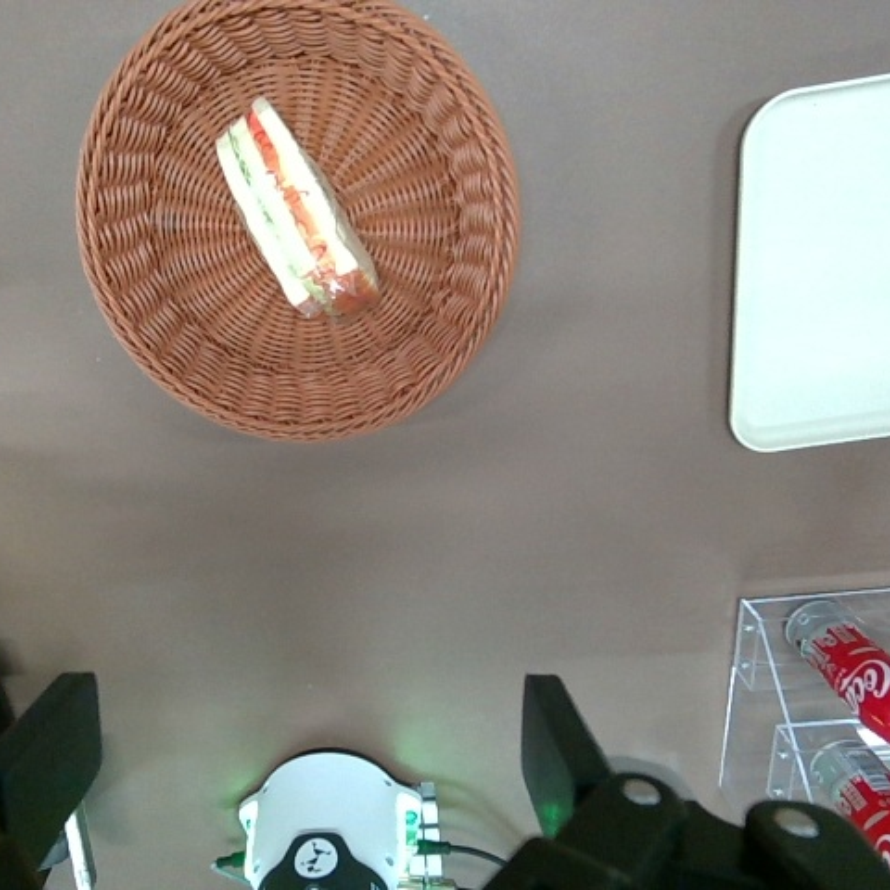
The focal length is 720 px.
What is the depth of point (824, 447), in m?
0.588
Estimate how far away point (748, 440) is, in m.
0.581
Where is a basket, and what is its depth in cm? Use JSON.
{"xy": [162, 295], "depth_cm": 53.2}
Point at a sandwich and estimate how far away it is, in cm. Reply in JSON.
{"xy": [293, 206], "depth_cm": 43.3}
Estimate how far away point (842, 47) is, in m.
0.478
